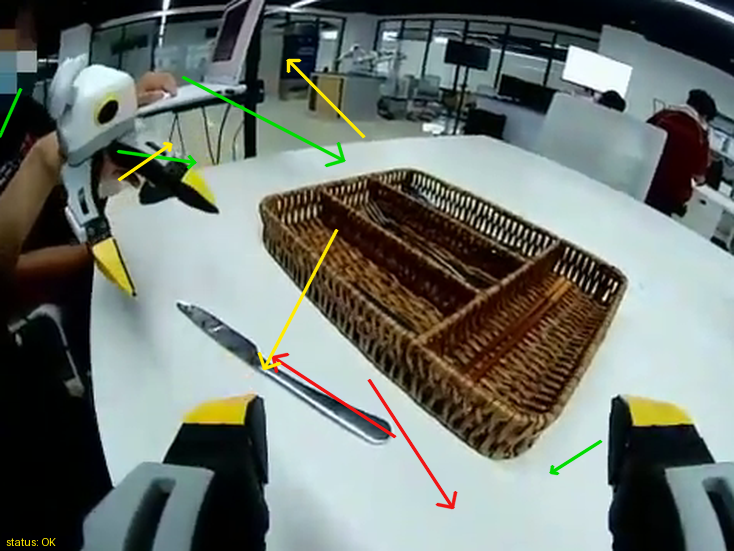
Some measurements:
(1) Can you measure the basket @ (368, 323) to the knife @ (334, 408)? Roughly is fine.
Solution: Close to 66 mm.
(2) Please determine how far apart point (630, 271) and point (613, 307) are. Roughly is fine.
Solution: Around 248 mm, point to point.
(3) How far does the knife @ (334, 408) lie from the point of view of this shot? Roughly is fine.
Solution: 212 mm.
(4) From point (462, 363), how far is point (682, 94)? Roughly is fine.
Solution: Approximately 4689 mm.
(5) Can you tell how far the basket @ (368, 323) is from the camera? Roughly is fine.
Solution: Roughly 234 mm from the viewpoint.
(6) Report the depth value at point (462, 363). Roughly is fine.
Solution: It's 241 mm away.
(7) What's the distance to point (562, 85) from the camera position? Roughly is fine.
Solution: About 3576 mm from the camera.
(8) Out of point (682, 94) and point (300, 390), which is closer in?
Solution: It's point (300, 390).
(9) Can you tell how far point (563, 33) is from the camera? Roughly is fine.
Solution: Point (563, 33) sits about 3227 mm away.
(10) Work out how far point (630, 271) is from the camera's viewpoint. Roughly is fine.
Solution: 387 mm, roughly.
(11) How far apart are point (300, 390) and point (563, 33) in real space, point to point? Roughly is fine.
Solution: Around 5614 mm, point to point.
